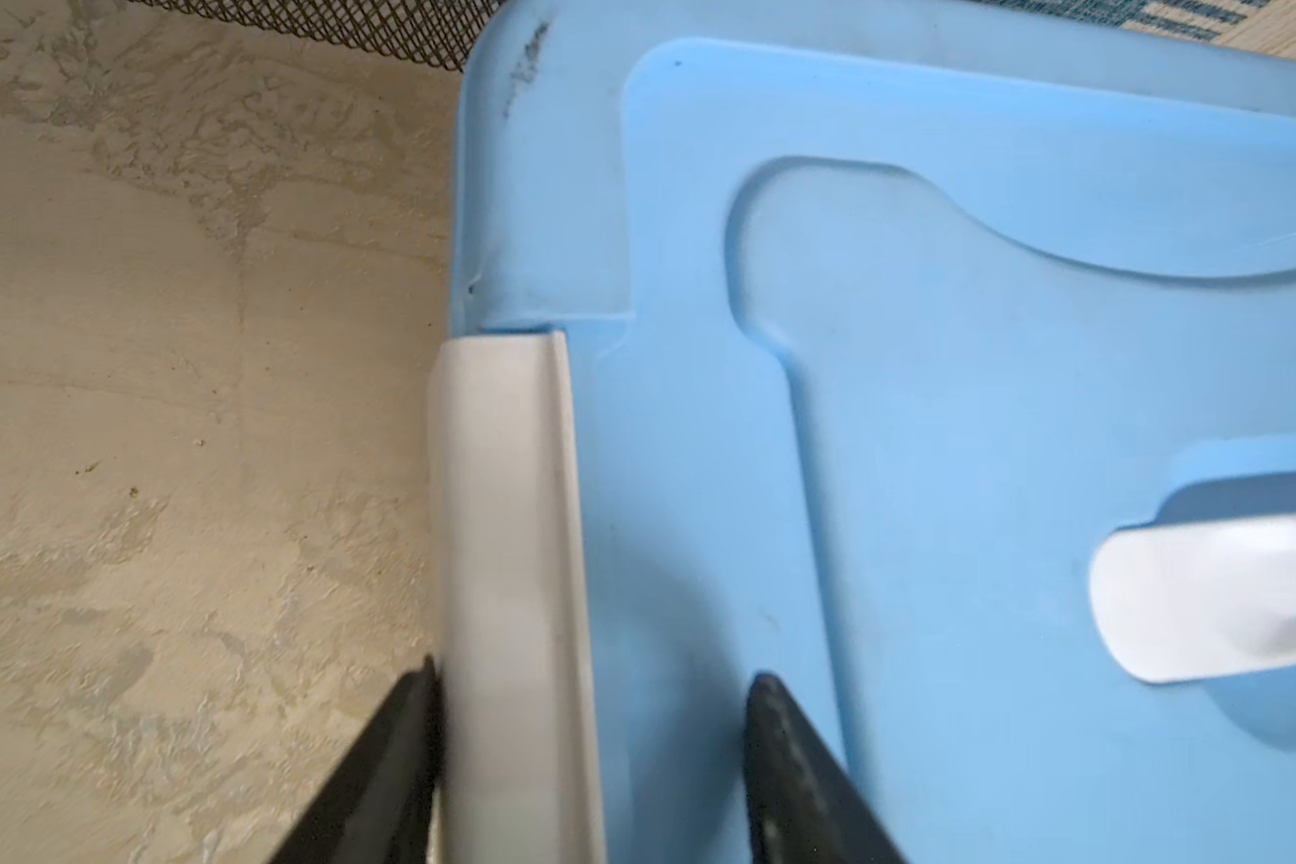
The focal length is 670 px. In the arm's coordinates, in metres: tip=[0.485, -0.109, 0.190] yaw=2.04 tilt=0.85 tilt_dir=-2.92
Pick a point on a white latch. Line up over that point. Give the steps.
White latch: at (1260, 592)
Spot straight below the gripper: (586, 718)
Gap right in the image ≈ 0.129 m
Gap up in the image ≈ 0.014 m
Image right, in the arm's axes = (cos(yaw), sin(yaw)) = (cos(2.04), sin(2.04)) = (-0.452, 0.892)
Image up, in the arm's axes = (-sin(yaw), cos(yaw)) = (-0.892, -0.452)
Move = gap right * image right + gap up * image up = 0.129 * (-0.452, 0.892) + 0.014 * (-0.892, -0.452) = (-0.071, 0.109) m
Target = tip + move = (0.485, -0.109) + (-0.071, 0.109) = (0.414, 0.000) m
Distance to move = sqrt((-0.071)^2 + 0.109^2) = 0.130 m
Lined up before moving (within 0.02 m)? 0.130 >= 0.02, so no
